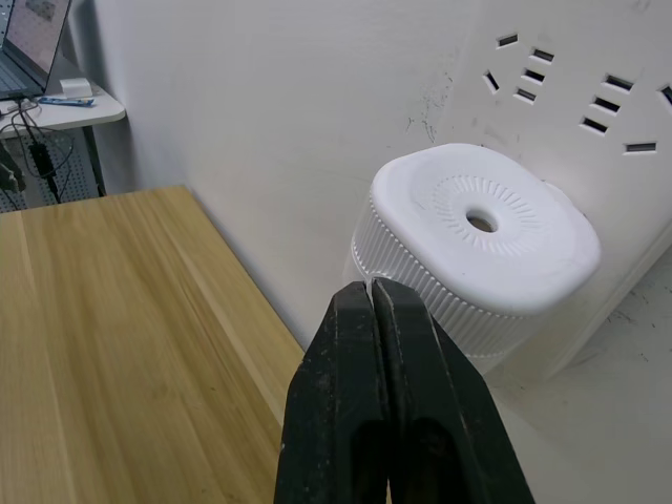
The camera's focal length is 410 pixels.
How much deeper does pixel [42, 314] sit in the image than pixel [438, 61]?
0.182 m.

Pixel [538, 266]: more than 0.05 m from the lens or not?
Yes.

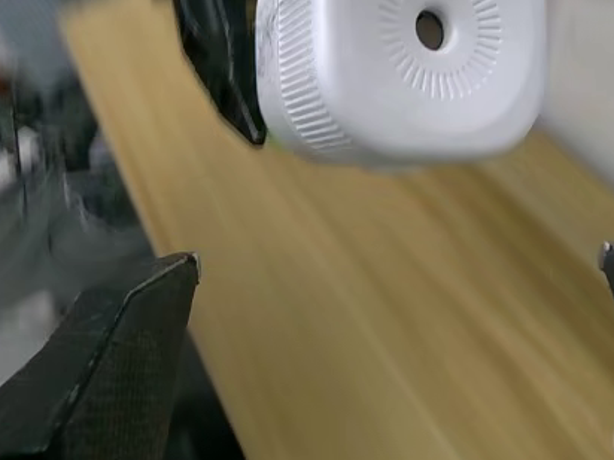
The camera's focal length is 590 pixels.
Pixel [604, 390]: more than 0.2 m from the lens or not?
Yes.

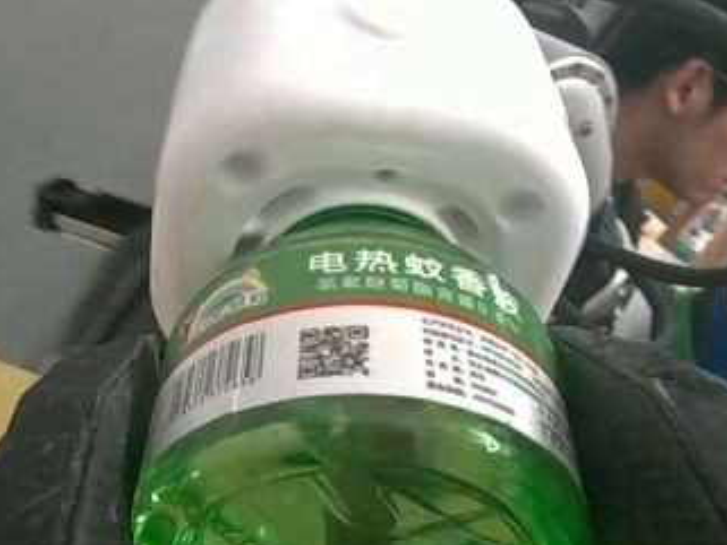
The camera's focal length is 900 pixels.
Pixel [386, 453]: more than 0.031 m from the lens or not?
Yes.

